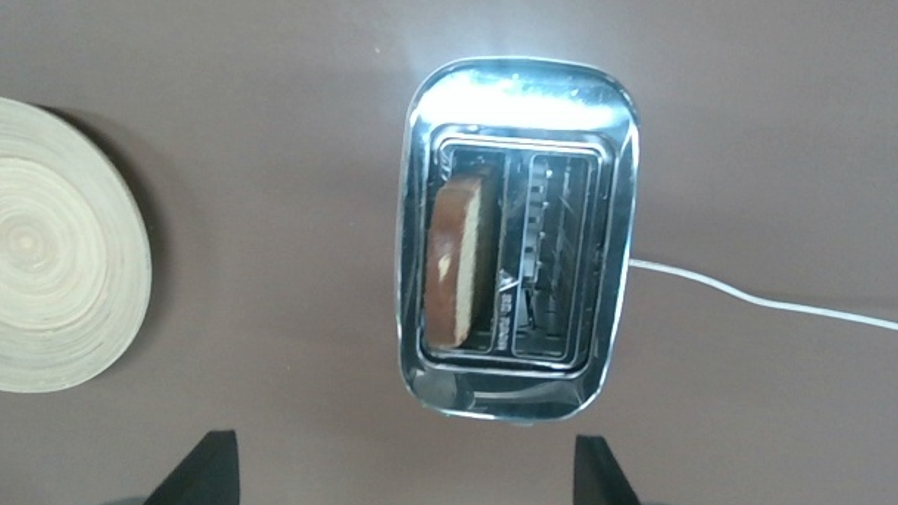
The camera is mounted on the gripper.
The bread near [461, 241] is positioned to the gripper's right.
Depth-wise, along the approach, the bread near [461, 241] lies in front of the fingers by 171 millimetres.
